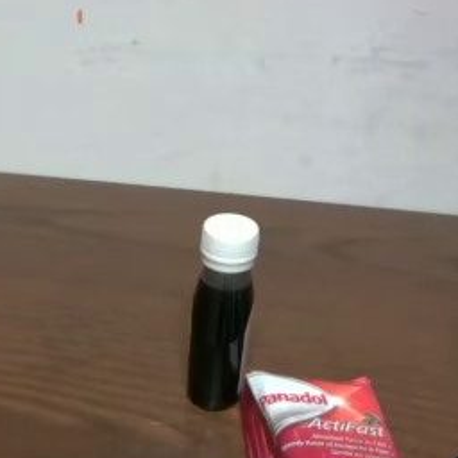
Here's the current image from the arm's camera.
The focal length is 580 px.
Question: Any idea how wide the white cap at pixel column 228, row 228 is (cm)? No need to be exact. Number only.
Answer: 3

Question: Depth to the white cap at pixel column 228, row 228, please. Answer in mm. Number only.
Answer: 302

